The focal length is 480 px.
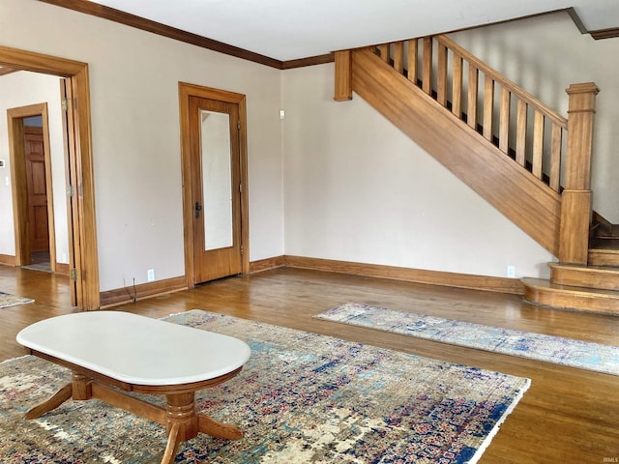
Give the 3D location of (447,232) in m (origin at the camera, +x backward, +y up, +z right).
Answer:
(-5.59, -0.01, 1.60)

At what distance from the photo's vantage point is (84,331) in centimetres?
236

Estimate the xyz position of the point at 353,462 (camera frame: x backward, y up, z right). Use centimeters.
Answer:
(-202, -96, 18)

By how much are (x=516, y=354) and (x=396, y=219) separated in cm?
286

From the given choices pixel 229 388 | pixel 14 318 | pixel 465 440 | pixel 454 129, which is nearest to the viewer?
pixel 465 440

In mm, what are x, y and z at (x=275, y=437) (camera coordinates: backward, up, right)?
(-2230, -949, -159)

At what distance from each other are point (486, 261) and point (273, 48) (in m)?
3.57

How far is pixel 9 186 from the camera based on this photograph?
274 inches

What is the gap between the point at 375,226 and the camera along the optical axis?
6090 millimetres

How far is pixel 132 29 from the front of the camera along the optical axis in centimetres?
472

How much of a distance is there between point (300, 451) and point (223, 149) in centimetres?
435

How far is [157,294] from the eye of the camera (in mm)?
5113

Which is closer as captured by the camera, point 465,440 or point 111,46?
point 465,440

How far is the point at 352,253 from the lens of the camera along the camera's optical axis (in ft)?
20.7

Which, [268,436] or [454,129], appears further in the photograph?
[454,129]

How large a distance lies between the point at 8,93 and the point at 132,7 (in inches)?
134

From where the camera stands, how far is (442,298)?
497 centimetres

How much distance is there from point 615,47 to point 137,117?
16.4 feet

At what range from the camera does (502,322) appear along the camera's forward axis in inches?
160

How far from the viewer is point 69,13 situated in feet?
13.8

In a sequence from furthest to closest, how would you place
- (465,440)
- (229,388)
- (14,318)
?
(14,318) → (229,388) → (465,440)

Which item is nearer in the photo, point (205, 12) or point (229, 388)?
point (229, 388)

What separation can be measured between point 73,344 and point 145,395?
676 millimetres
